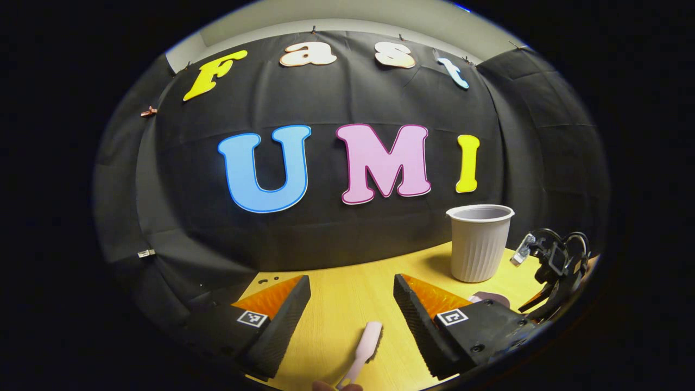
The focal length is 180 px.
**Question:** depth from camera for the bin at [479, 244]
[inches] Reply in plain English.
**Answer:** The bin at [479, 244] lies at roughly 14.6 in from the camera.

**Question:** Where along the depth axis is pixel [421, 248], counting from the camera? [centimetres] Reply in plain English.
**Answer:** The z-distance from the camera to pixel [421, 248] is 69.1 cm.

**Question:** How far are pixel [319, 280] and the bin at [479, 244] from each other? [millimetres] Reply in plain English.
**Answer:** The distance separating pixel [319, 280] and the bin at [479, 244] is roughly 562 mm.

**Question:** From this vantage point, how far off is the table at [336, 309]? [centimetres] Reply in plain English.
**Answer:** The z-distance from the camera to the table at [336, 309] is 41.0 cm.

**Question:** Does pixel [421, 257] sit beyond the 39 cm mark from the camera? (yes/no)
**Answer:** yes

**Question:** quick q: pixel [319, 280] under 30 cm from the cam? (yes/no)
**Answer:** no

